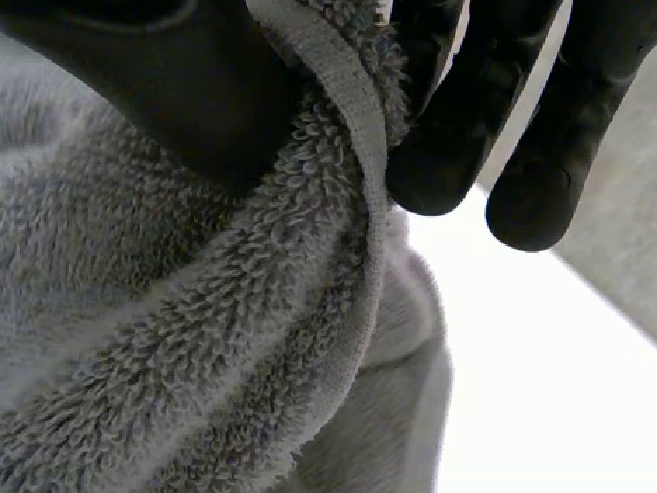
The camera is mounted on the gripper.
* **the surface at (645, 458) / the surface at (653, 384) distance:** 124 millimeters
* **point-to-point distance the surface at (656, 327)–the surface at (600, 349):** 127 millimeters
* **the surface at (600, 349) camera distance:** 464 millimeters
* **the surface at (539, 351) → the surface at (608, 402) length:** 63 millimeters
